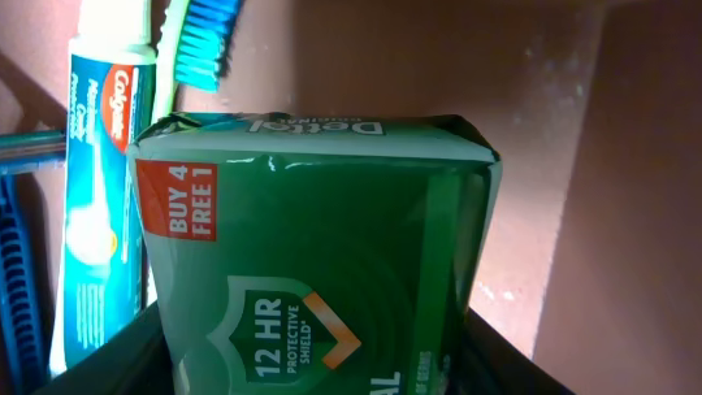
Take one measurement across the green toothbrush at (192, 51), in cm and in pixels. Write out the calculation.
Actual span: about 2.0 cm
Endpoints: (159, 43), (228, 61)
Span in the image = sqrt((228 - 159)^2 + (61 - 43)^2) = 71 px
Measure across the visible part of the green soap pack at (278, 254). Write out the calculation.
Actual span: about 4.9 cm
Endpoints: (147, 254), (480, 254)
Span in the image = 480 - 147 = 333 px
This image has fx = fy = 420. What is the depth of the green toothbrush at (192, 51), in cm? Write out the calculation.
Distance from the camera = focal length * actual span / span in the image = 420 * 2.0 / 71 = 11.8 cm
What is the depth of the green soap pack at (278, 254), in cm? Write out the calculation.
Distance from the camera = focal length * actual span / span in the image = 420 * 4.9 / 333 = 6.2 cm
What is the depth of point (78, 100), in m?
0.114
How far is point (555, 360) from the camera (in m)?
0.131
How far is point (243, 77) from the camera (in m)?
0.126
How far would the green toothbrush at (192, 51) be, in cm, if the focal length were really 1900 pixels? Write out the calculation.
Distance from the camera = focal length * actual span / span in the image = 1900 * 2.0 / 71 = 53.5 cm
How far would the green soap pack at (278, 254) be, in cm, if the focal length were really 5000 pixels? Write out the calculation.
Distance from the camera = focal length * actual span / span in the image = 5000 * 4.9 / 333 = 73.6 cm
